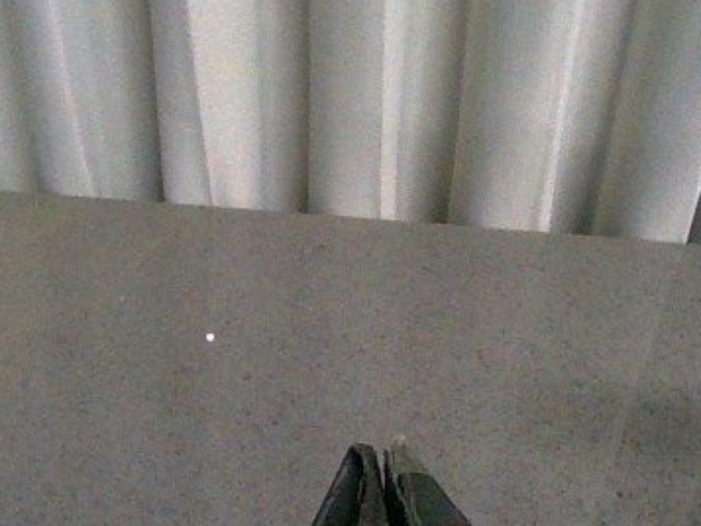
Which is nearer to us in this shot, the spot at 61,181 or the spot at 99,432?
the spot at 99,432
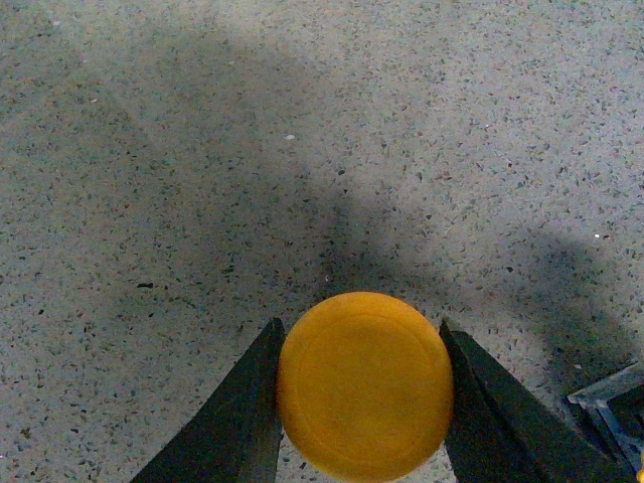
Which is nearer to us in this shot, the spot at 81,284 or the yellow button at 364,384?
the yellow button at 364,384
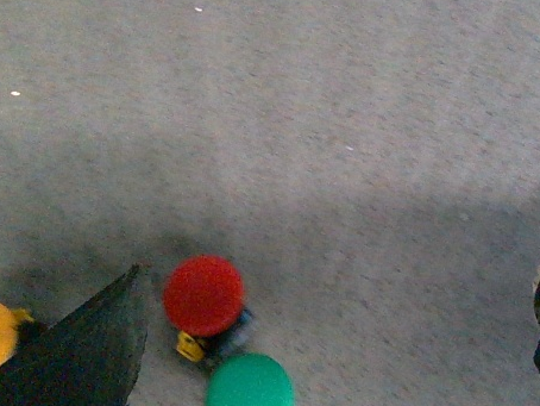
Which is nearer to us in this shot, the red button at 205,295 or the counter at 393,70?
the red button
